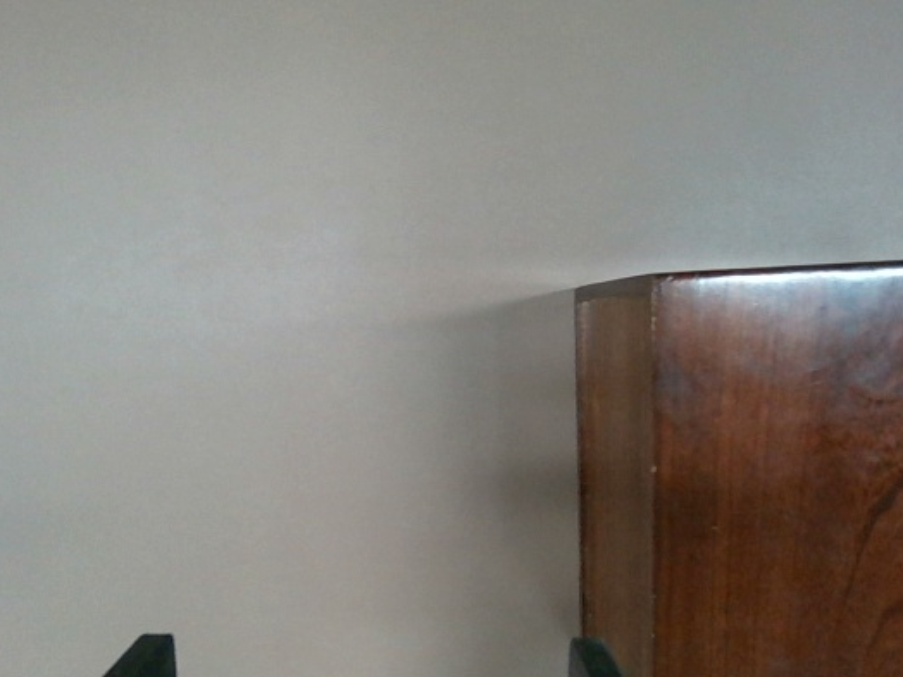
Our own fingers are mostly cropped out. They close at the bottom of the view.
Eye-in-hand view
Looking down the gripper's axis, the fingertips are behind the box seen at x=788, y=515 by 23.2 centimetres.
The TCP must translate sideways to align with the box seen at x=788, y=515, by 23.3 centimetres right.
